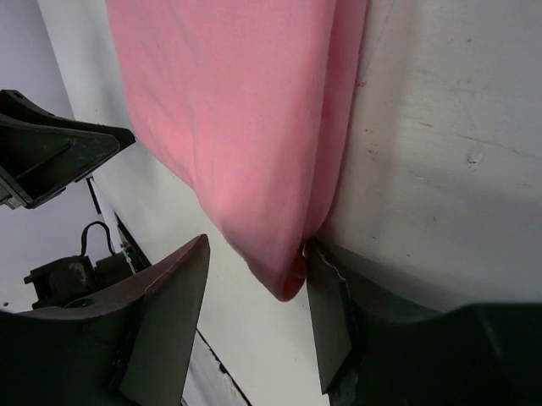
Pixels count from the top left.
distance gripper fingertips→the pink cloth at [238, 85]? 6.8 centimetres
